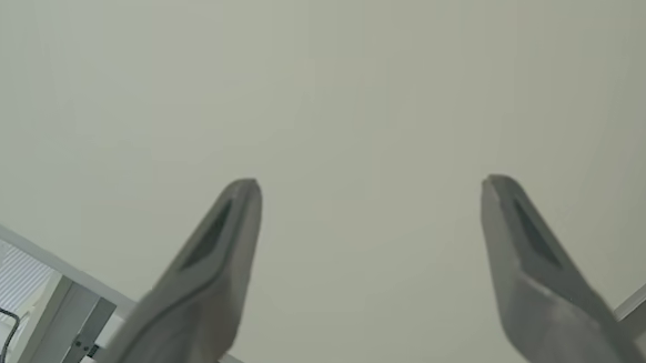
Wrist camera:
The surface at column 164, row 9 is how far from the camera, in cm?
Approximately 63.8 cm.

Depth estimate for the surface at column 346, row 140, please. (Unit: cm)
Approximately 68.1 cm.

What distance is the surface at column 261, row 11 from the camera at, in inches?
Approximately 24.5 in.

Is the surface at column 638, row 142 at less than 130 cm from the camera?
Yes.

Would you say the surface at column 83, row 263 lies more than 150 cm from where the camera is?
No.

